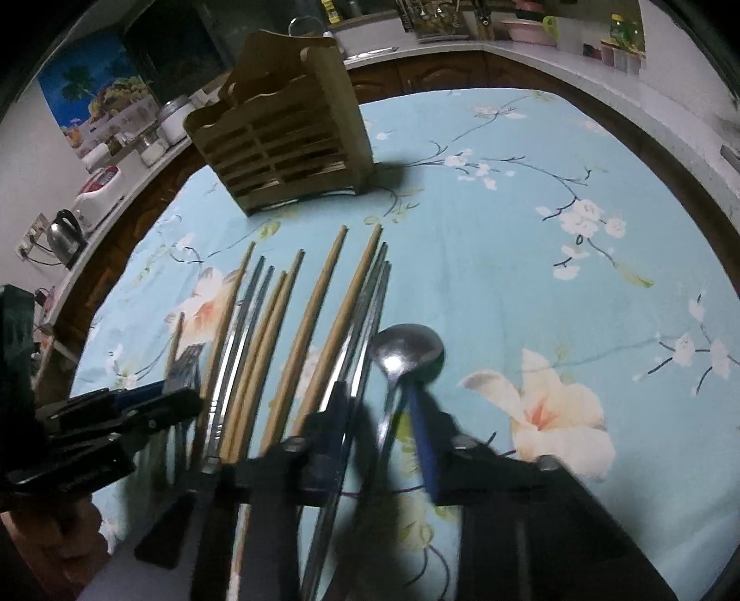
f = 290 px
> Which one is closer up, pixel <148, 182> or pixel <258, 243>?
Pixel <258, 243>.
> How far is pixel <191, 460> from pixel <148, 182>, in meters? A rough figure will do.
Approx. 1.31 m.
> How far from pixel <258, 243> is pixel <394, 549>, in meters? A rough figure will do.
Approx. 0.25 m.
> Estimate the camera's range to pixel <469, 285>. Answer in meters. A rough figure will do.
Approx. 0.15 m.
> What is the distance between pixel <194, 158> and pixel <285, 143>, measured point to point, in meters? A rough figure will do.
Approx. 1.41 m.
